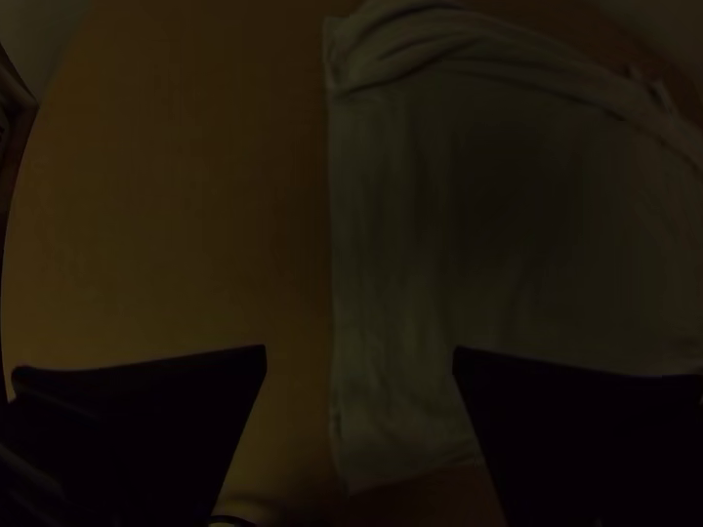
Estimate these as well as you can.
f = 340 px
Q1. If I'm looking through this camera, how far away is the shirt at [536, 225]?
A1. The shirt at [536, 225] sits about 24.1 cm away.

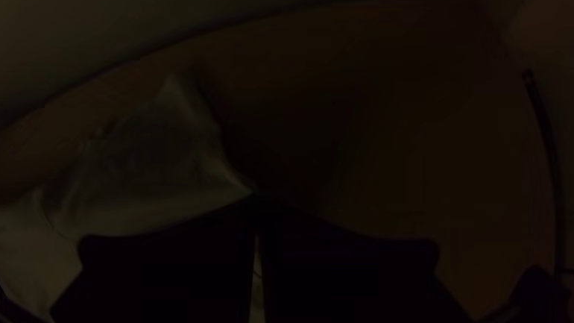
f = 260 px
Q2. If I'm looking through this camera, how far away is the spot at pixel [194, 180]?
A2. The spot at pixel [194, 180] sits about 15.8 cm away.

